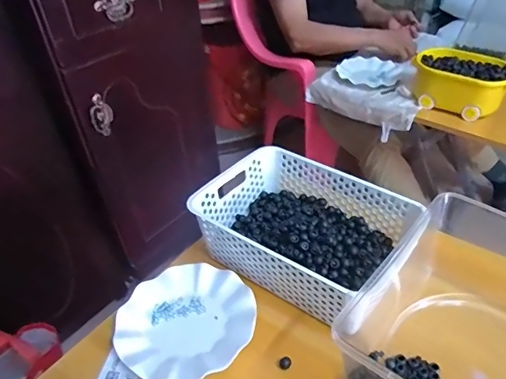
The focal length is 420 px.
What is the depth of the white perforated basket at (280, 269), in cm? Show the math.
Endpoints: (189, 197), (355, 293)
True span ≈ 29.8 cm
Span in pixels = sqrt((355 - 189)^2 + (293 - 197)^2) = 192 px
Depth = focal length * true span / span in pixels = 420 * 29.8 / 192 = 65.2 cm
